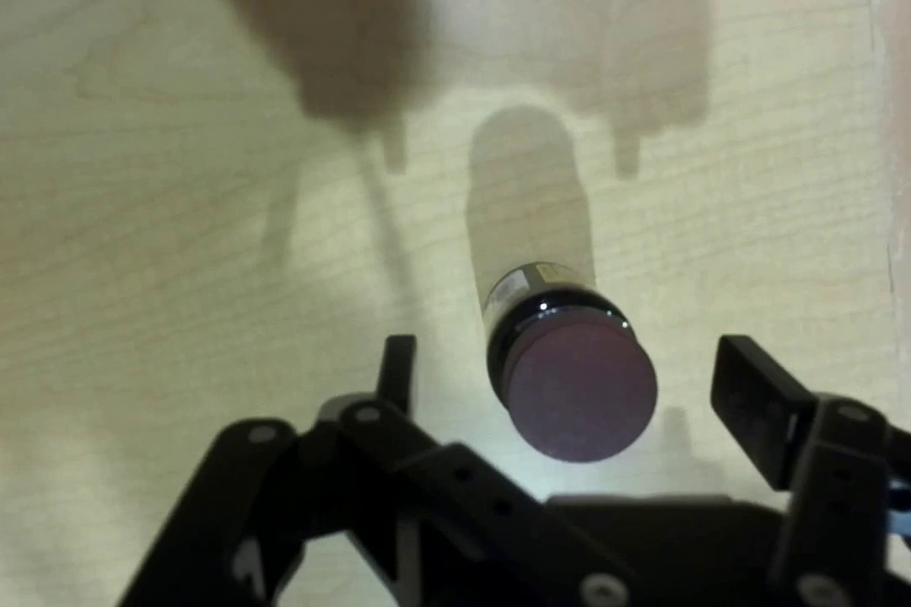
What's the actual width across the reddish-brown lid at (583, 389) (centimeters)? Return JSON. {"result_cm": 3.8}
